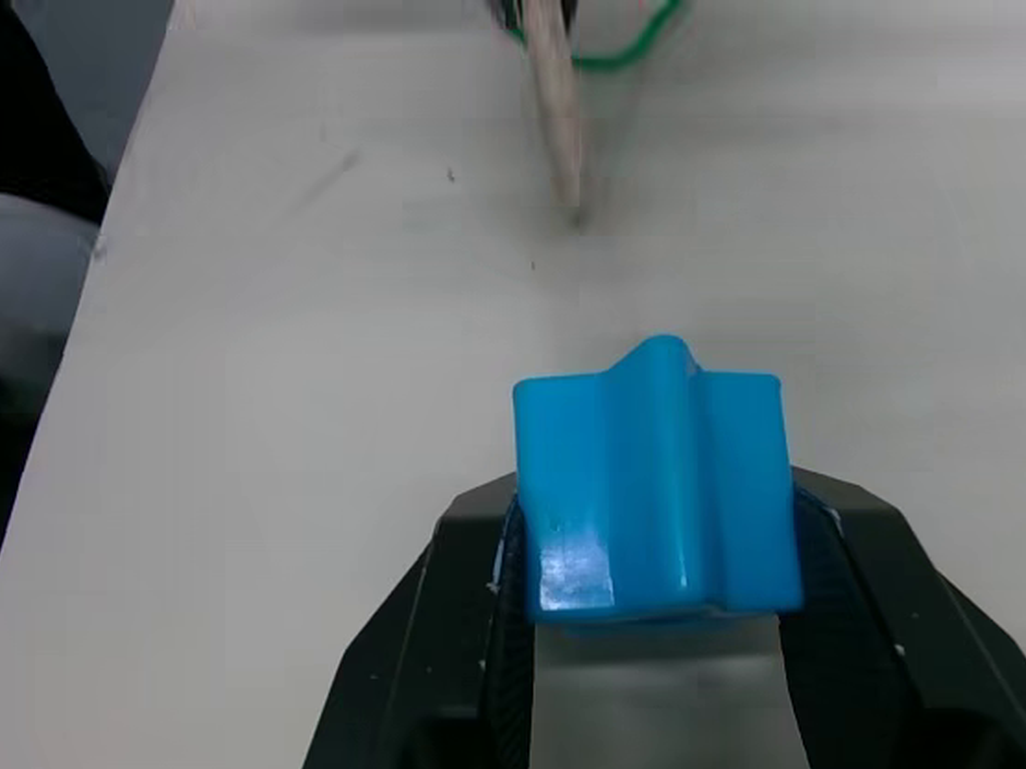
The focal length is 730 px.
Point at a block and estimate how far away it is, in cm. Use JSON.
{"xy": [656, 485], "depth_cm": 7.4}
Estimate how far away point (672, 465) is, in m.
0.074
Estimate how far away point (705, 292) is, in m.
0.125
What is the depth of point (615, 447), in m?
0.080
